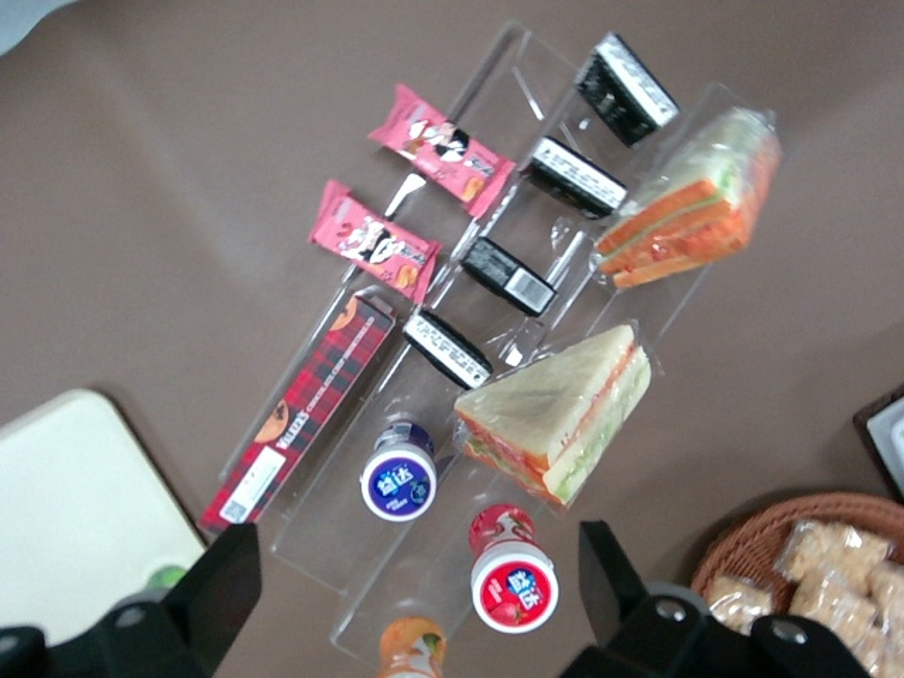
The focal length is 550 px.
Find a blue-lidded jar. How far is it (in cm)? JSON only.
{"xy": [400, 480], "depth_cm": 39.4}
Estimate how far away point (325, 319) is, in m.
0.542
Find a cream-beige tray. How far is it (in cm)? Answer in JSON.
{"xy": [64, 496], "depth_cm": 56.0}
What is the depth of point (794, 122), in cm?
53.5
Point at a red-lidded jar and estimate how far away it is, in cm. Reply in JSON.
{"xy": [514, 577], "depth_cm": 33.9}
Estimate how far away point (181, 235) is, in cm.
53.3
